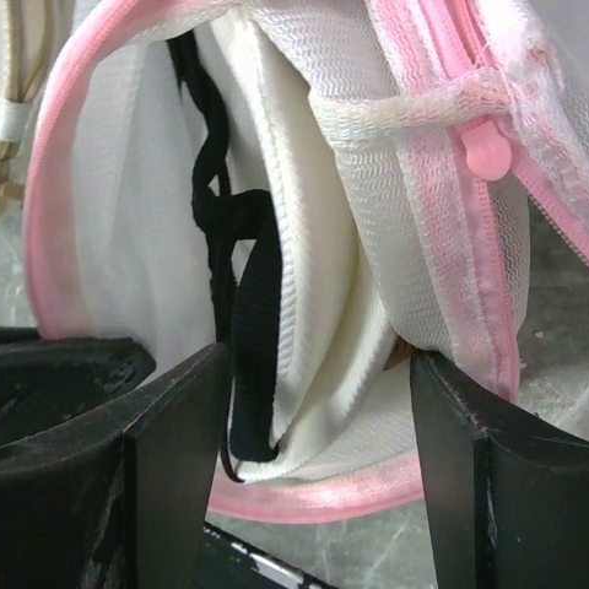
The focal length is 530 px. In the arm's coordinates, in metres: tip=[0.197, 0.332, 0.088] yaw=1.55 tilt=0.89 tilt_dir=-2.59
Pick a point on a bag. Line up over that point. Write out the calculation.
Bag: pixel (466, 92)
Going straight down, the gripper lands at: (320, 358)
Gap right in the picture ~ 0.047 m
Gap up in the picture ~ 0.063 m
Picture right, in the arm's axes = (cos(yaw), sin(yaw)) = (cos(1.55), sin(1.55)) = (0.021, 1.000)
Picture up, in the arm's axes = (-sin(yaw), cos(yaw)) = (-1.000, 0.021)
Move = gap right * picture right + gap up * picture up = 0.047 * (0.021, 1.000) + 0.063 * (-1.000, 0.021) = (-0.062, 0.048) m
Target = tip + move = (0.197, 0.332) + (-0.062, 0.048) = (0.135, 0.380) m
Distance to move = sqrt((-0.062)**2 + 0.048**2) = 0.078 m
Lined up already (within 0.02 m)? 0.078 >= 0.02, so no
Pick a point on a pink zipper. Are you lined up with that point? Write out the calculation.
Pink zipper: pixel (459, 42)
Going straight down, the gripper lands at: (320, 358)
Gap right in the picture ~ 0.043 m
Gap up in the picture ~ 0.074 m
Picture right, in the arm's axes = (cos(yaw), sin(yaw)) = (cos(1.55), sin(1.55)) = (0.021, 1.000)
Picture up, in the arm's axes = (-sin(yaw), cos(yaw)) = (-1.000, 0.021)
Move = gap right * picture right + gap up * picture up = 0.043 * (0.021, 1.000) + 0.074 * (-1.000, 0.021) = (-0.073, 0.045) m
Target = tip + move = (0.197, 0.332) + (-0.073, 0.045) = (0.124, 0.377) m
Distance to move = sqrt((-0.073)**2 + 0.045**2) = 0.086 m
Lined up (within 0.02 m)? 0.086 >= 0.02, so no
